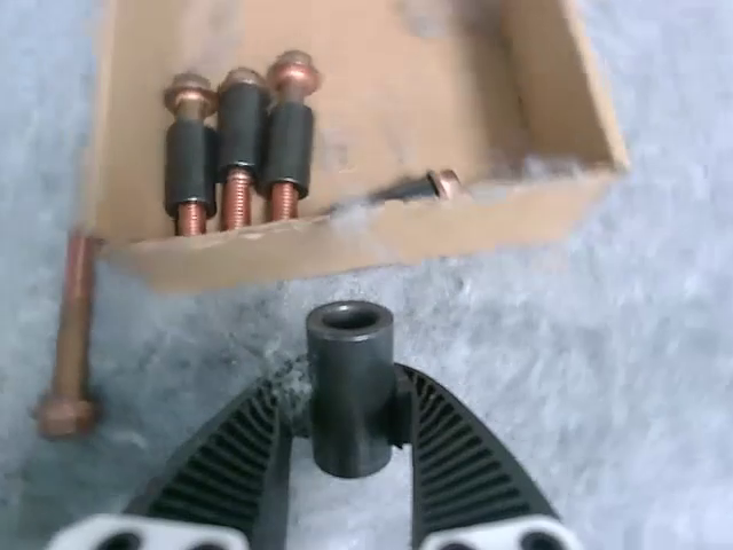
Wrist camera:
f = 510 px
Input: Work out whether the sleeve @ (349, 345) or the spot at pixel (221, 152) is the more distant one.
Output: the spot at pixel (221, 152)
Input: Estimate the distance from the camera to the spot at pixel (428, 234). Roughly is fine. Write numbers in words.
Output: seven inches
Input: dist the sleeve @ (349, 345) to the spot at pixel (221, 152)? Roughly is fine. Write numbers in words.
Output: five inches
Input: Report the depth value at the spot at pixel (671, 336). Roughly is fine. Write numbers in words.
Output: seven inches
